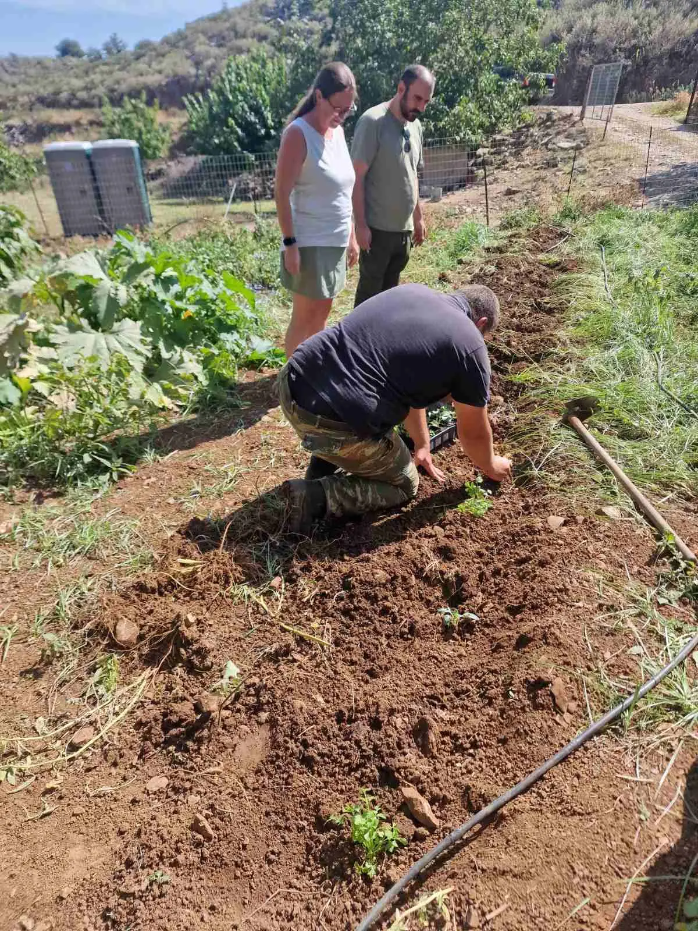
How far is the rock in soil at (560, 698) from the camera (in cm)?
198.1
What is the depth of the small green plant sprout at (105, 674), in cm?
234.4
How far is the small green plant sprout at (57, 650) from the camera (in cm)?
245.7
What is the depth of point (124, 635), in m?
2.45
